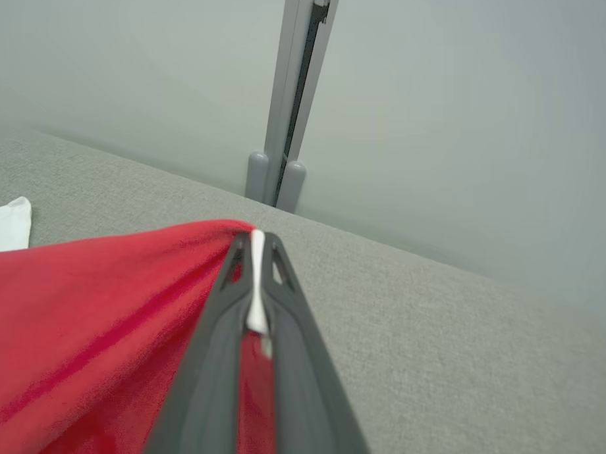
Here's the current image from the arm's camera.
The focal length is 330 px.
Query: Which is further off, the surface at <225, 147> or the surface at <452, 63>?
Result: The surface at <225, 147>.
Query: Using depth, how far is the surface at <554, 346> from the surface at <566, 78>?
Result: 0.318 m.
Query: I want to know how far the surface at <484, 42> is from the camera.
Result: 0.404 m.
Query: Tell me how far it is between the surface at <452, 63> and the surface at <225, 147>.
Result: 0.380 m.
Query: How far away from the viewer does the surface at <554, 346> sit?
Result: 0.287 m.
